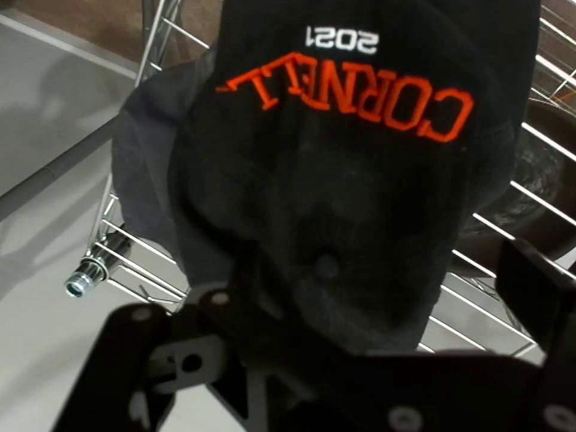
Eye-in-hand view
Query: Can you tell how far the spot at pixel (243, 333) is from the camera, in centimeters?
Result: 9.6 centimeters
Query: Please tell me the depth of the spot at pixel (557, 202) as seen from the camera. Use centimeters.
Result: 51.2 centimeters
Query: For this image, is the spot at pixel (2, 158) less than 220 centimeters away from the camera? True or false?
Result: true
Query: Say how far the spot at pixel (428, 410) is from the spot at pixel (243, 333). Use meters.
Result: 0.042 meters
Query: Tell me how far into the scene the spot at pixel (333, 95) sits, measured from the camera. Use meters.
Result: 0.184 meters
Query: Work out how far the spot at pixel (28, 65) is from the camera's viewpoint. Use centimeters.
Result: 121.6 centimeters
